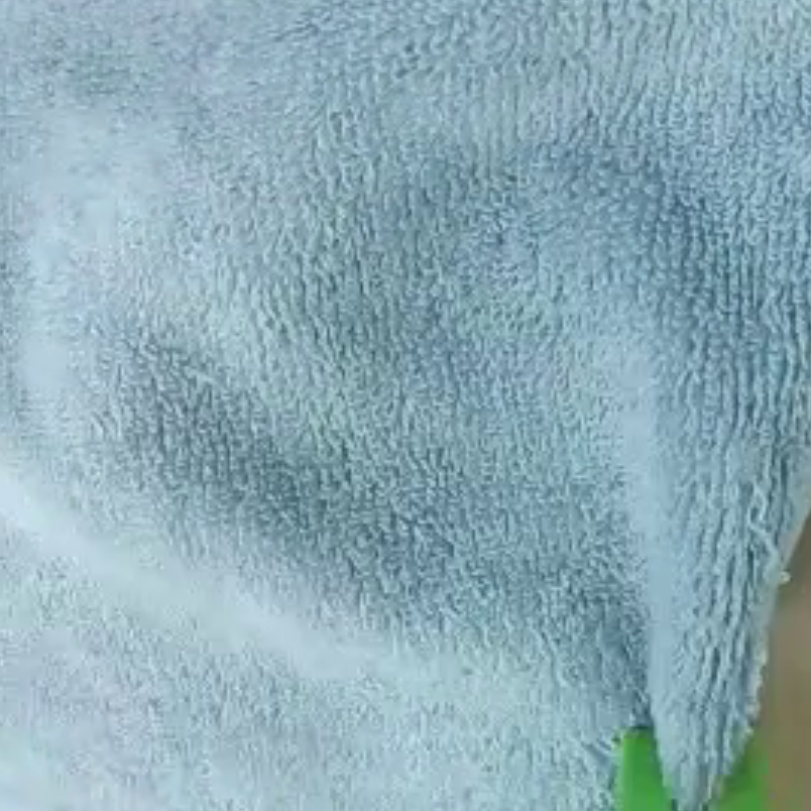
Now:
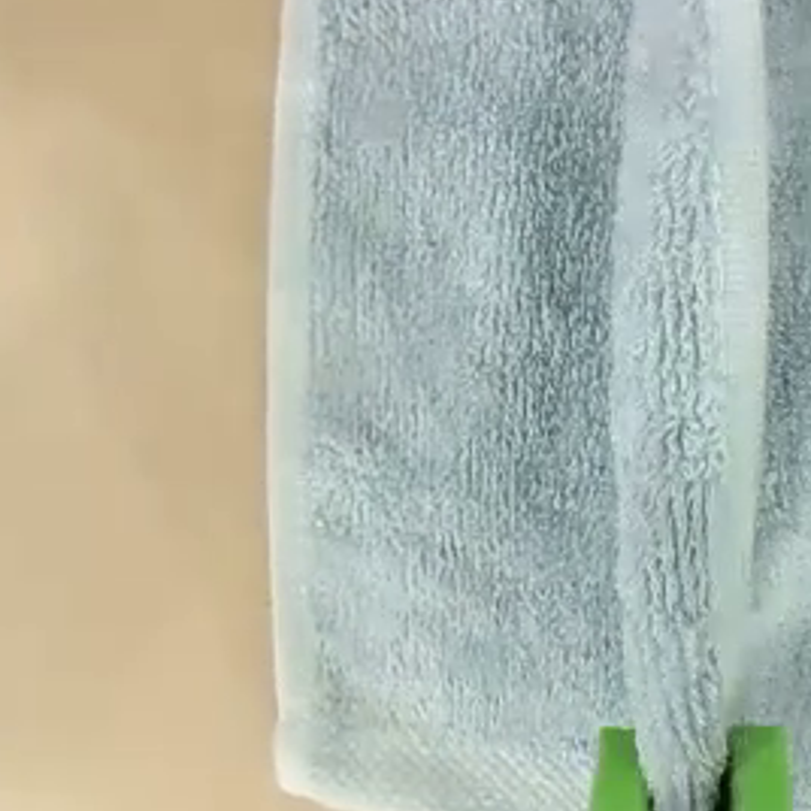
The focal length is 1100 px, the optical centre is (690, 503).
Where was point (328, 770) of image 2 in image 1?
out of view
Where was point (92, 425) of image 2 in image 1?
out of view
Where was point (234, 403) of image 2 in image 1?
out of view
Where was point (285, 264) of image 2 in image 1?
out of view
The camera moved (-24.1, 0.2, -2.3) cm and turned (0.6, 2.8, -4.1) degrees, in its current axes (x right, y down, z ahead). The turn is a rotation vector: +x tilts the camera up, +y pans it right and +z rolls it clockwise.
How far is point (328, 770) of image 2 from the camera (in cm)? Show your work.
In image 1: out of view, so can't triangulate
Depth: about 20.1 cm
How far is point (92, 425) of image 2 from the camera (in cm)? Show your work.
In image 1: out of view, so can't triangulate
Depth: about 18.3 cm
